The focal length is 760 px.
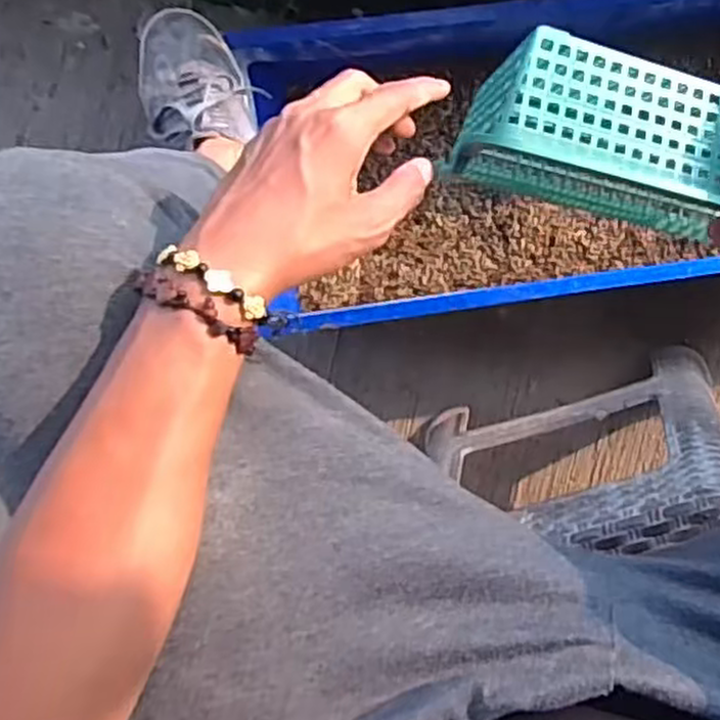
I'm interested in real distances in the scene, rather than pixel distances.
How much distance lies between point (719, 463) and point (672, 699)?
246 mm

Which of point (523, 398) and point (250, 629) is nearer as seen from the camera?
point (250, 629)

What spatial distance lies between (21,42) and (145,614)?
102.8cm

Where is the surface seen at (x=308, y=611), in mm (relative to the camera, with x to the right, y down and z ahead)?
(-17, 120, 421)

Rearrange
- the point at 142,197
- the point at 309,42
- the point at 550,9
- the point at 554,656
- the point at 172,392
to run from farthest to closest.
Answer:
the point at 309,42 → the point at 550,9 → the point at 142,197 → the point at 554,656 → the point at 172,392

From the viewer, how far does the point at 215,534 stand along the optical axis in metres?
0.407

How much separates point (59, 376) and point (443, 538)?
0.199 m

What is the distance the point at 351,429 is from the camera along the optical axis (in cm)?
43.8

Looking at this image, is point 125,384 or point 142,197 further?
point 142,197

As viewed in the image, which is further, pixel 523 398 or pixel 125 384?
pixel 523 398

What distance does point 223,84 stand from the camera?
80.0 cm

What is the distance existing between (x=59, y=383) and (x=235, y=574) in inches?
4.74

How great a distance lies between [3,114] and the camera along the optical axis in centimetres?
115.6

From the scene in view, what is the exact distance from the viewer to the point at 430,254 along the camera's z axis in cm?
95.9

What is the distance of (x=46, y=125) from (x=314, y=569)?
0.922 meters

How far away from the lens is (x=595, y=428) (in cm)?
98.1

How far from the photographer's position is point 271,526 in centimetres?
41.4

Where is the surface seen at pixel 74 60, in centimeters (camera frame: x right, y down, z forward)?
(-37.5, -42.1, 113.0)

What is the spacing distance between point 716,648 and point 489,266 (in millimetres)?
600

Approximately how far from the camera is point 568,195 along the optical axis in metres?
0.615

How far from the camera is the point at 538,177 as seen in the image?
0.609 meters

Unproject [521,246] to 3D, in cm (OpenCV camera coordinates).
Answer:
(20.3, -14.1, 91.5)

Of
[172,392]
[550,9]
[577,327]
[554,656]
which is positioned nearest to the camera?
[172,392]
